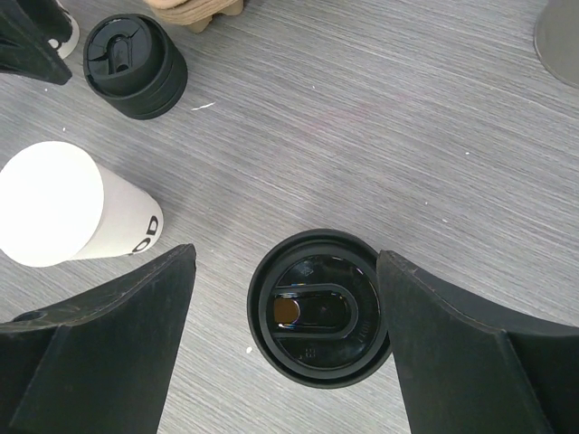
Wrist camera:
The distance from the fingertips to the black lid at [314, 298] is 5.2 cm.
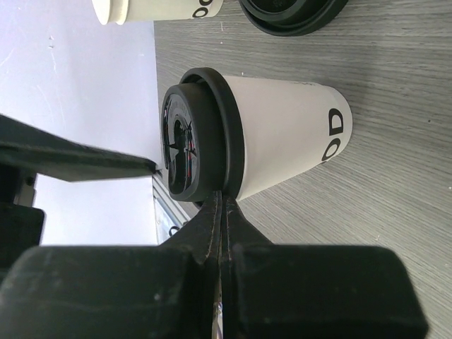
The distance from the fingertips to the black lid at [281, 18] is 13.5 cm.
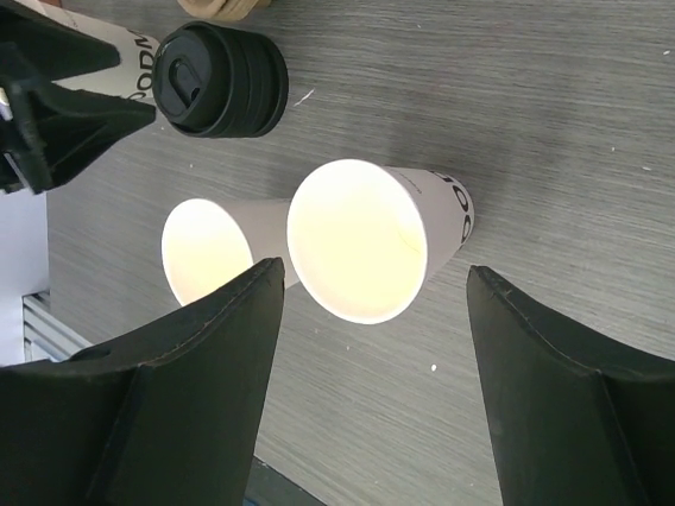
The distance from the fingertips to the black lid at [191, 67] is 27.9 cm.
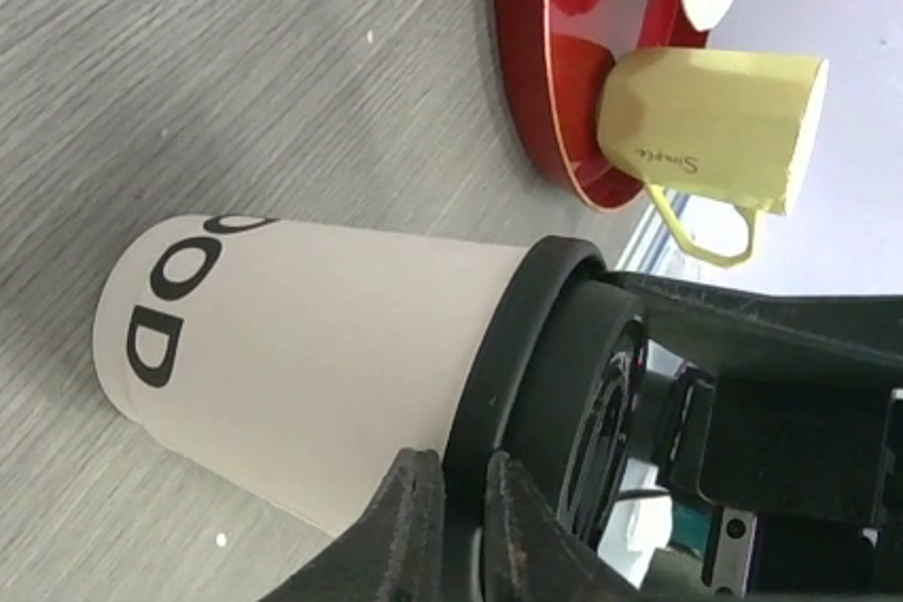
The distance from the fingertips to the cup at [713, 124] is 33.6 cm.
